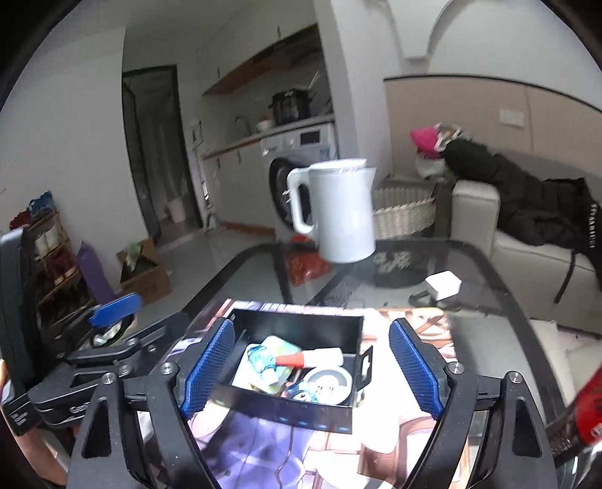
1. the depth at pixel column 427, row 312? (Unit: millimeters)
339
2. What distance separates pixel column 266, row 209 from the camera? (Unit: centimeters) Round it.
191
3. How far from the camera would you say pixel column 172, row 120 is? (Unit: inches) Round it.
87
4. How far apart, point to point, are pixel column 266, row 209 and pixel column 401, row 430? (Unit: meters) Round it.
1.89
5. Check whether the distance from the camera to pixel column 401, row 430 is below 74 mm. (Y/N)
N.
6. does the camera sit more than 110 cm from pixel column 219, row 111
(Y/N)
Y.
